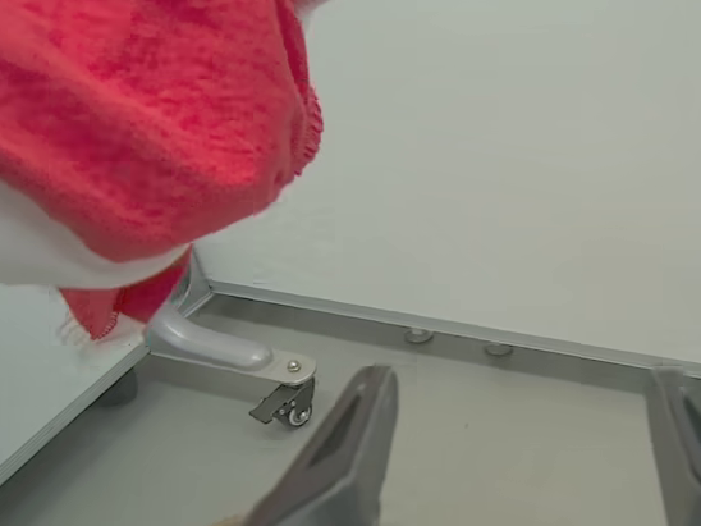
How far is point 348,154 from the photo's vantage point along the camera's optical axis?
695 mm

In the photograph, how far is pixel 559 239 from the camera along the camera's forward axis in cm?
62.2

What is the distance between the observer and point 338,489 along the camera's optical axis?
8.2 centimetres

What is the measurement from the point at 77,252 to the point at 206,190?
0.103 ft

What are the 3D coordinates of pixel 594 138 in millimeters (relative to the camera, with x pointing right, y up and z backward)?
(220, 115, -555)

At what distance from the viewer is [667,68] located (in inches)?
19.53

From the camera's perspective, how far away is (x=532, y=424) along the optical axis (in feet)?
2.252

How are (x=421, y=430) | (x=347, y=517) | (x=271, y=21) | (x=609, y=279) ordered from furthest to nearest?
(x=421, y=430)
(x=609, y=279)
(x=271, y=21)
(x=347, y=517)

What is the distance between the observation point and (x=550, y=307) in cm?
67.0

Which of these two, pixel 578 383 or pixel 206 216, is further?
pixel 578 383

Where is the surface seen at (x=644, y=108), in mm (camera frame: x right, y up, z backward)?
(253, 137, -521)

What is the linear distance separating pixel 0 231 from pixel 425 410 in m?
0.634

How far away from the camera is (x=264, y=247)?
82.5 centimetres

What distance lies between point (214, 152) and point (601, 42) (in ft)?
1.476

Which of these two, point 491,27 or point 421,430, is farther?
point 421,430

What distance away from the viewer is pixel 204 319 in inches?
37.71

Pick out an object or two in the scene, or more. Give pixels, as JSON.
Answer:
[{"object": "lifted garment", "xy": [39, 55]}]

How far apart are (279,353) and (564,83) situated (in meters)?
0.429
